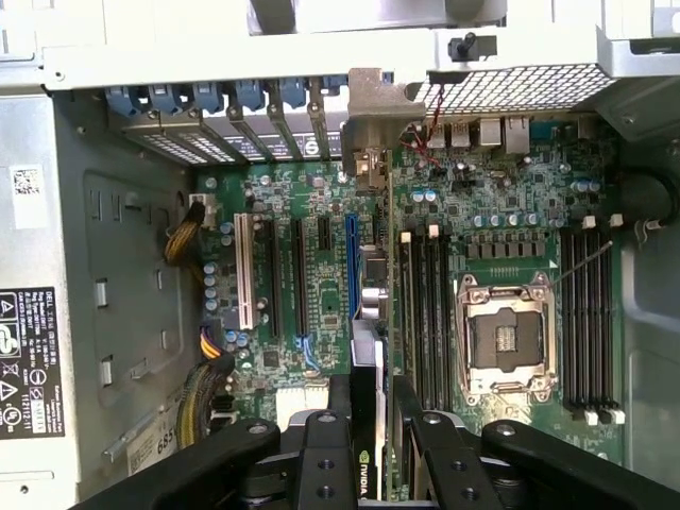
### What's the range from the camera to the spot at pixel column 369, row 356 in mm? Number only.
145

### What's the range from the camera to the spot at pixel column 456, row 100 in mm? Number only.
246

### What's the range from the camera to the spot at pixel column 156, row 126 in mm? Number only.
209

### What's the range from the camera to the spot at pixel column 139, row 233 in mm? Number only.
241

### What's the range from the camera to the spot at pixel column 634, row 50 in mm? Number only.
182

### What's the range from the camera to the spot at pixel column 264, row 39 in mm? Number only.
165

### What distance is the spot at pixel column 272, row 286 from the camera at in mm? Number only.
318

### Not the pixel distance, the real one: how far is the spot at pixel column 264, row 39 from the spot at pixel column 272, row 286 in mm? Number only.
188

